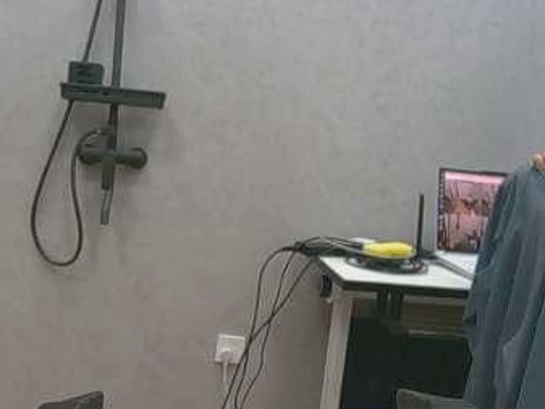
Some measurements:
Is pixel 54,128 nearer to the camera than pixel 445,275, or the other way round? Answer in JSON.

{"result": "pixel 445,275"}

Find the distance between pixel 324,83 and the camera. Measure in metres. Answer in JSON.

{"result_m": 1.89}

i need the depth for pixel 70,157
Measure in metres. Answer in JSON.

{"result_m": 1.80}

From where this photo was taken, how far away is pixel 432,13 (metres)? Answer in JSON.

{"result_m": 1.92}

